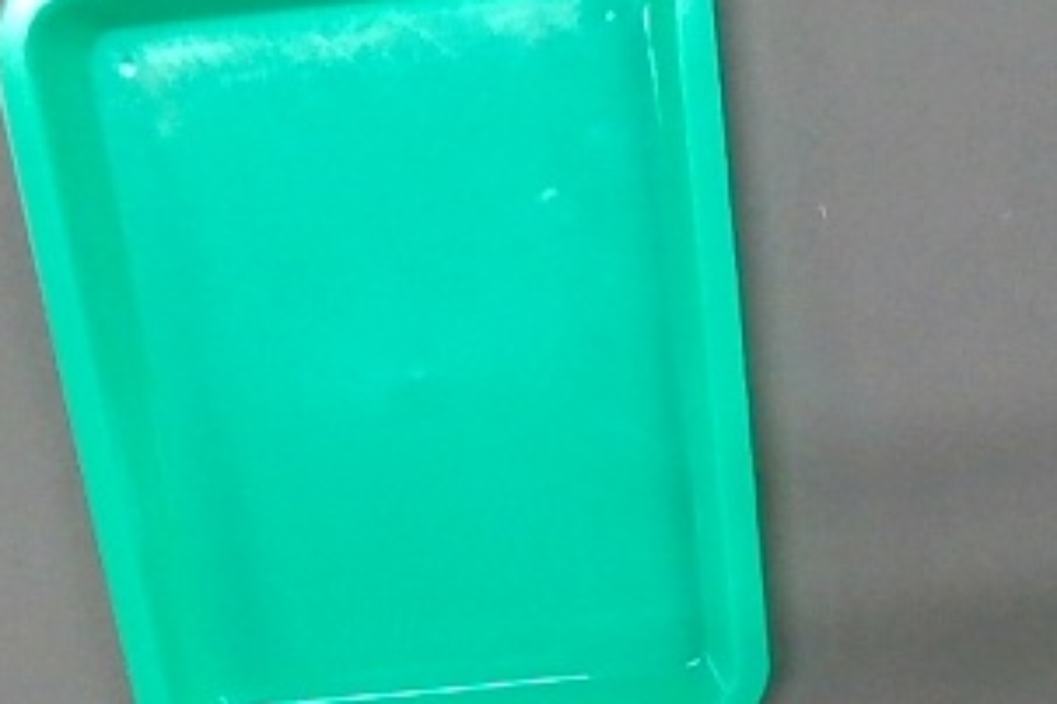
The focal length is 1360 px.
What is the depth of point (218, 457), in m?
0.560
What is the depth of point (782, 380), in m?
0.554
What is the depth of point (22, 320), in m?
0.546
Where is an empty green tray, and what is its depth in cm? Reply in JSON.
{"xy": [383, 344], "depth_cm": 54.8}
